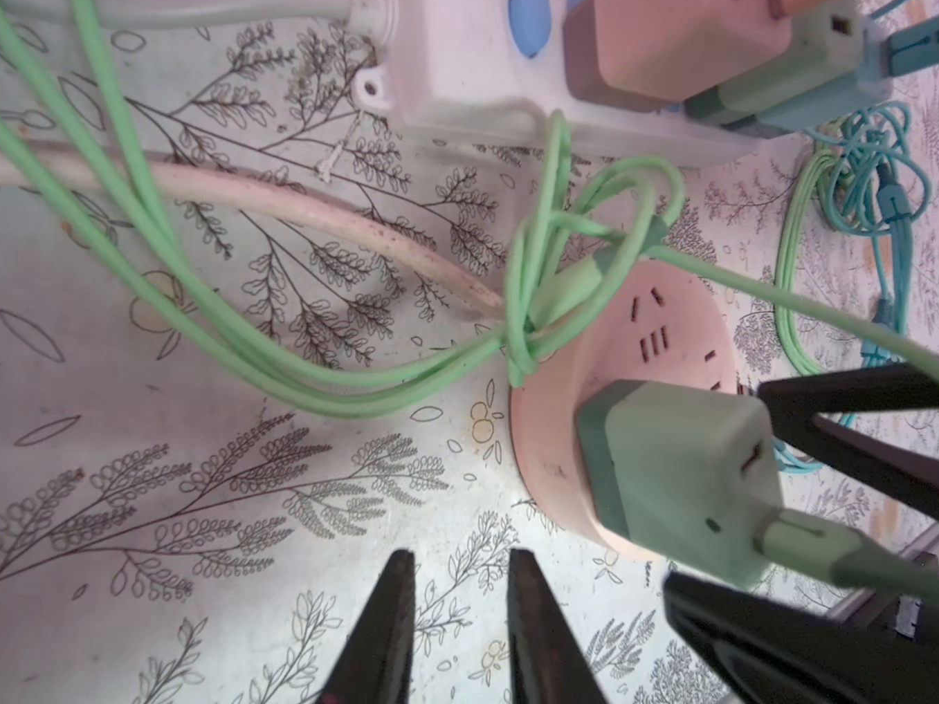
Input: i need the depth for the white power strip at column 457, row 86
In centimeters, please. Roughly is fine. Don't use digits.
Output: twelve centimetres
